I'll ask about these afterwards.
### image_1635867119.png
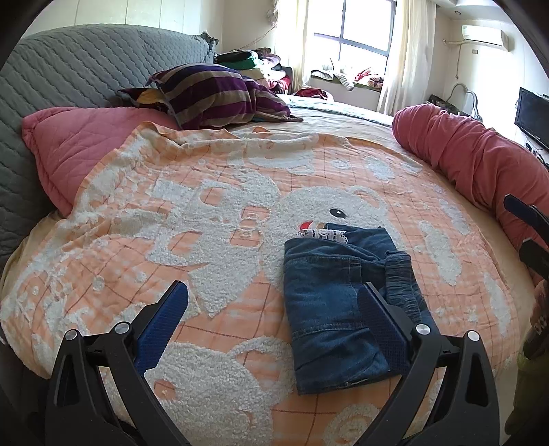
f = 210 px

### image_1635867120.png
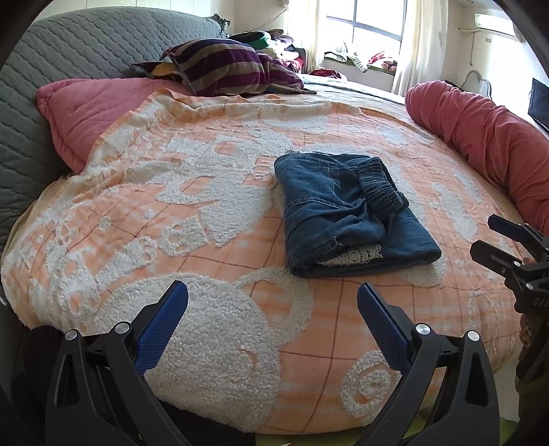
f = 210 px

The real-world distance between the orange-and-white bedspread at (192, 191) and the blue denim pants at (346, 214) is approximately 21.8 cm.
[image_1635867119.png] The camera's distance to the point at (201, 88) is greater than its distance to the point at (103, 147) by 19.2 cm.
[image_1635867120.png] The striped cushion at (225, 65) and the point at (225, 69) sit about 1.9 cm from each other.
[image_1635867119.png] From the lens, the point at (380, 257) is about 27.6 cm away.
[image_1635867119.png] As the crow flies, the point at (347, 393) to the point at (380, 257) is 19.2 cm.
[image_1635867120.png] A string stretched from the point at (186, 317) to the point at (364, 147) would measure 47.3 cm.
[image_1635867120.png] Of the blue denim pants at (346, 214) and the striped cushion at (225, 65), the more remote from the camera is the striped cushion.
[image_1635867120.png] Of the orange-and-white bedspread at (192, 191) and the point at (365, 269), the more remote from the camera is the orange-and-white bedspread at (192, 191).
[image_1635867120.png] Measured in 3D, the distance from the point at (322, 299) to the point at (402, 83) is 313.3 cm.
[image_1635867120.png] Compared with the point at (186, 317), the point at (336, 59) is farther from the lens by 183.4 cm.
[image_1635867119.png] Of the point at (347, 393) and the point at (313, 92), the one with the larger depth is the point at (313, 92).
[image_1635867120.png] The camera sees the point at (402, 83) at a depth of 192.8 cm.
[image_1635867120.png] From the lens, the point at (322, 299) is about 18.0 cm away.
